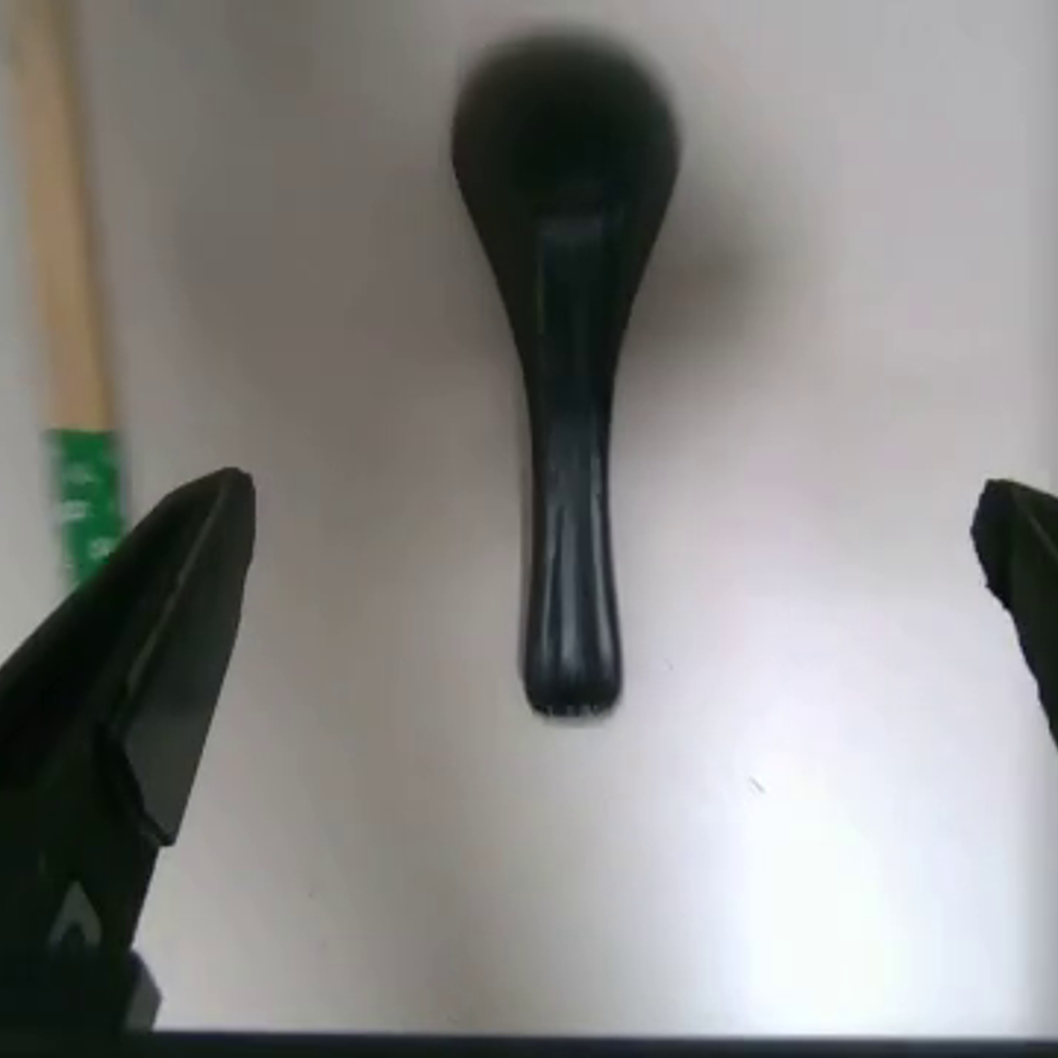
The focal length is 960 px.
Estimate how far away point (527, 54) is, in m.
0.188
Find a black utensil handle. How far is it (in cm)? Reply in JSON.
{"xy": [571, 627], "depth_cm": 20.0}
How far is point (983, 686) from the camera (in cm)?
21.9
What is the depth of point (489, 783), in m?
0.221
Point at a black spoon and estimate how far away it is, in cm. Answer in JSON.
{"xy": [565, 142], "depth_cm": 18.0}
